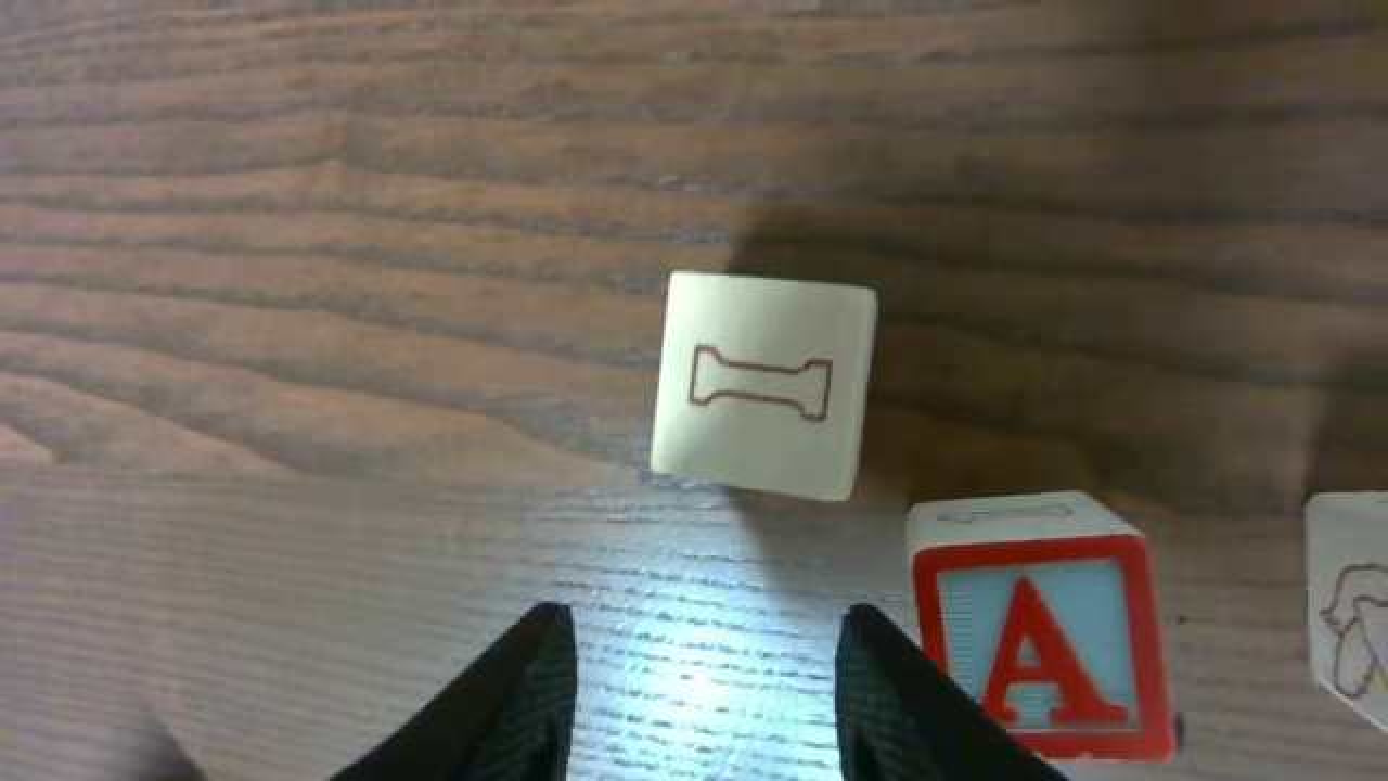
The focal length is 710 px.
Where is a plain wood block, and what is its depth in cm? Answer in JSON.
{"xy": [768, 337], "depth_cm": 9.9}
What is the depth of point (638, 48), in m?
0.134
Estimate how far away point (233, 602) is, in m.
0.166
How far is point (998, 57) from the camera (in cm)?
11.7
